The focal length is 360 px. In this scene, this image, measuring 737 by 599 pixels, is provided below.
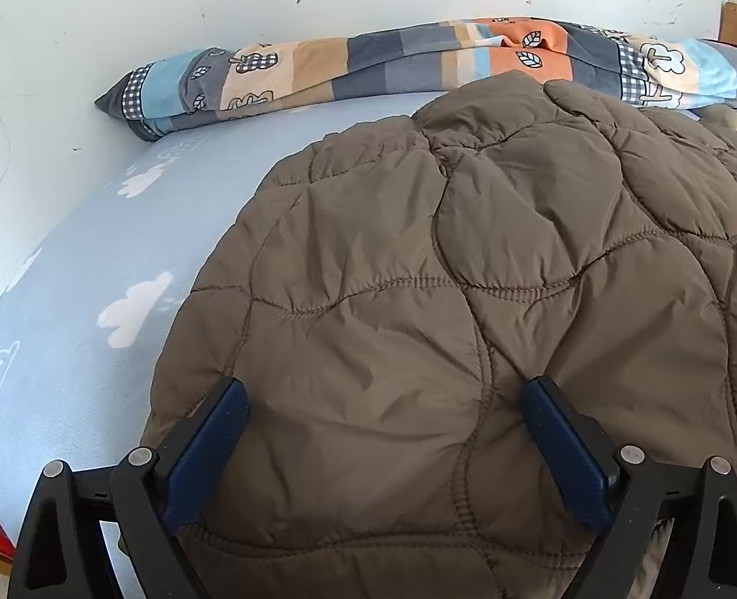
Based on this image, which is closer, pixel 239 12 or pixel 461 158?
pixel 461 158

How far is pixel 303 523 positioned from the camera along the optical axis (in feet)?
0.294

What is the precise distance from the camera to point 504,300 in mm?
111

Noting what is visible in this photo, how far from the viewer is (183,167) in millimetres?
544

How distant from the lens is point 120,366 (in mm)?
251

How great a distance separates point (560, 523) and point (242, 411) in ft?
0.333

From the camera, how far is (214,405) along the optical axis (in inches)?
3.62

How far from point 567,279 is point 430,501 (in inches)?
3.27

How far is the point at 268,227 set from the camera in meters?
0.180

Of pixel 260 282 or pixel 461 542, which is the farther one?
pixel 260 282

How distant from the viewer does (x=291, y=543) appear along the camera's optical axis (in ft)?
0.289

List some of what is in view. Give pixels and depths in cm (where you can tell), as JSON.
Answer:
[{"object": "light blue bed sheet", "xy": [71, 299]}, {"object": "brown quilted jacket", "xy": [475, 299], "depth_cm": 11.5}]

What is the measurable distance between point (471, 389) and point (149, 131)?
96.6cm

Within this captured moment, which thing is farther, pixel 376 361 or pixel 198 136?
pixel 198 136

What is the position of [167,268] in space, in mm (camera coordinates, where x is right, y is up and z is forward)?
(-215, 31, 334)

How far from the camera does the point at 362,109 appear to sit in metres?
0.573

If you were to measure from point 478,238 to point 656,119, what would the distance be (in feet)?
0.722

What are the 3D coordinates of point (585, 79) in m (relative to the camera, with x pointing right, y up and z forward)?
(0.429, 0.434, 0.505)
